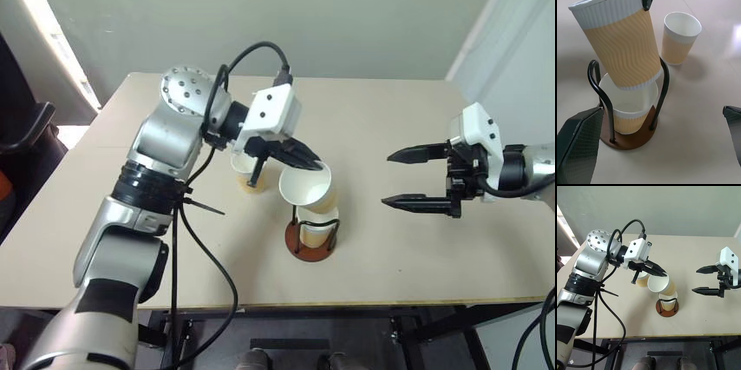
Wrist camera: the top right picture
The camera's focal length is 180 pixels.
The Euclidean distance from the held cup @ [623, 46] to the holder @ [609, 106] measures 7.3 cm.
The depth of the spot at pixel [568, 93] is 31.9 cm.
The depth at the held cup @ [623, 46] is 15.5 cm.
From where the picture was taken, the spot at pixel [663, 47] is about 37.0 cm away.
Comparing how far the spot at pixel [669, 104] and the holder @ [609, 106] are from the camera, the nearer is the holder @ [609, 106].
The camera sees the spot at pixel [557, 139] at a depth of 6.5 cm.
The actual distance between the spot at pixel [644, 69] and the spot at pixel [568, 93] is close to 19.7 cm.
